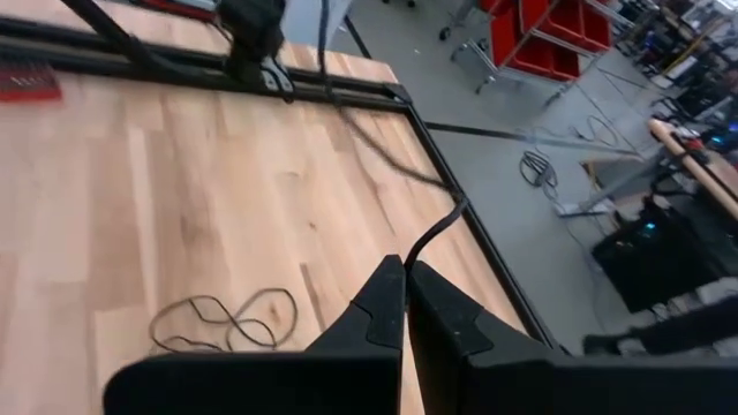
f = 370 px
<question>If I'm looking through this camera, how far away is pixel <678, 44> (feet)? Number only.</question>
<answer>14.3</answer>
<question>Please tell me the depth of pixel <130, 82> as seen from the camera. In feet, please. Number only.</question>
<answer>1.7</answer>
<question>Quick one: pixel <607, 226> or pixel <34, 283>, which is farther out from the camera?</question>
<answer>pixel <607, 226></answer>
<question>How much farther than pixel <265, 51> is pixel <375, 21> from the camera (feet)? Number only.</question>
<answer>7.7</answer>
